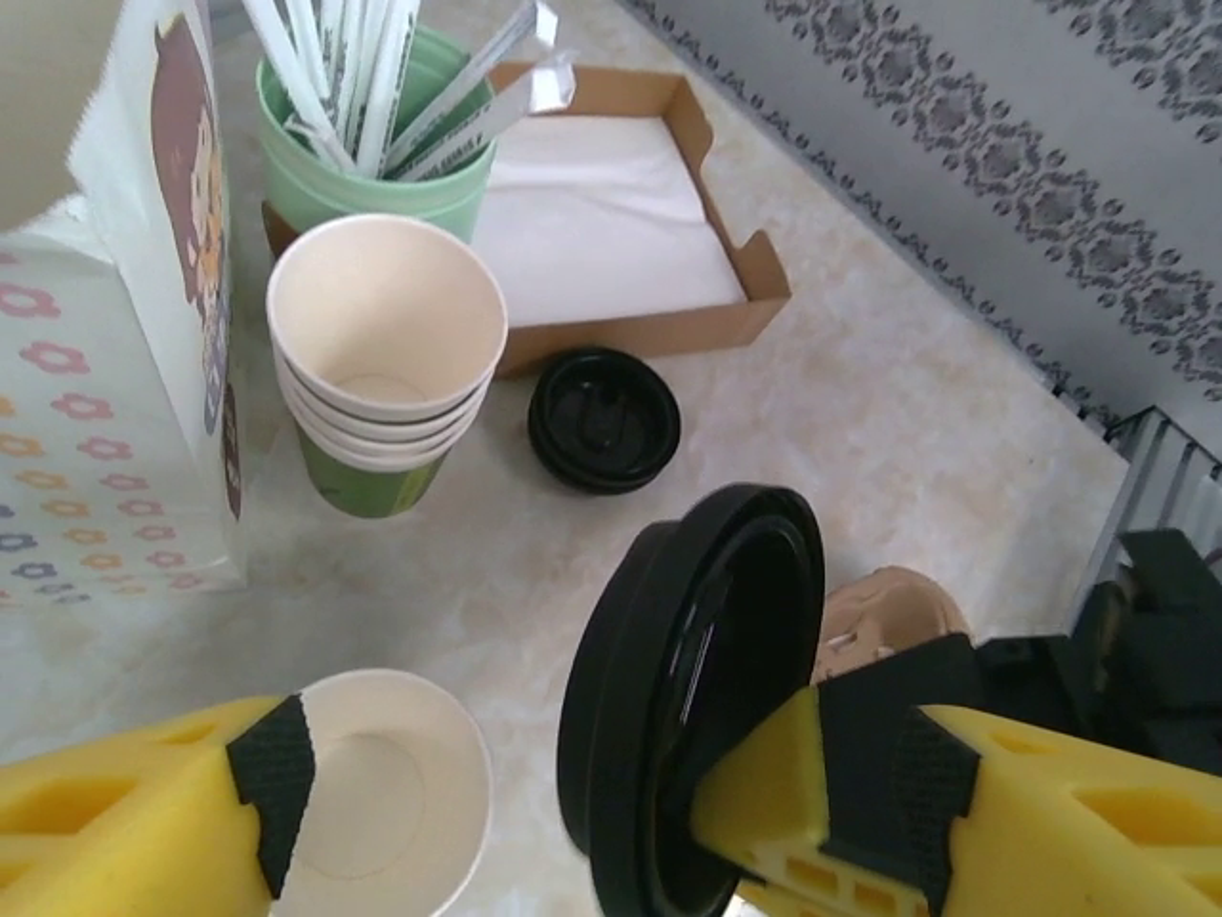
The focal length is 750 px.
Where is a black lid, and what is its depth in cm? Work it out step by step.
Position in the image: (604, 411)
Edges: (537, 388), (672, 456)
Size in the image = sqrt((672 - 537)^2 + (456 - 388)^2) = 151 px
Physical size ≈ 8.7 cm
Distance from the camera = focal length * physical size / size in the image = 750 * 8.7 / 151 = 43.2 cm
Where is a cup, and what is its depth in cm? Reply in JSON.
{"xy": [388, 319], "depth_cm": 34.4}
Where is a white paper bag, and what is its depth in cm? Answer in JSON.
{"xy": [121, 482], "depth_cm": 24.2}
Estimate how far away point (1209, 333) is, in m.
0.602
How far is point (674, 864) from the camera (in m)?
0.156
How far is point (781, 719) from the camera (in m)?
0.160
